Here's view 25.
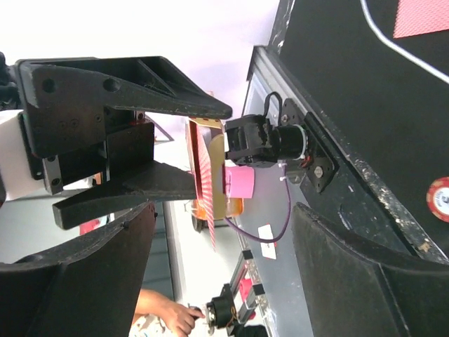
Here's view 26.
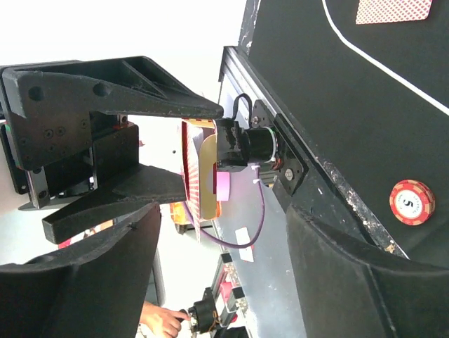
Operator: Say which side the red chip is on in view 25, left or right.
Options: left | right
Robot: right
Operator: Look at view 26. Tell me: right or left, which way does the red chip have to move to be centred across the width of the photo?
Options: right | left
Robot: left
